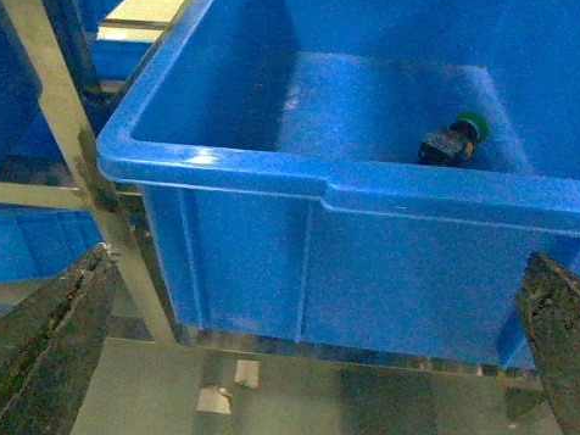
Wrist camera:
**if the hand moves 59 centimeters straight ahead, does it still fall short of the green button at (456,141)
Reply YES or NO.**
NO.

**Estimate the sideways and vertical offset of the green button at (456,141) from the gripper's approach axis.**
Right 17.1 centimeters and down 16.3 centimeters.

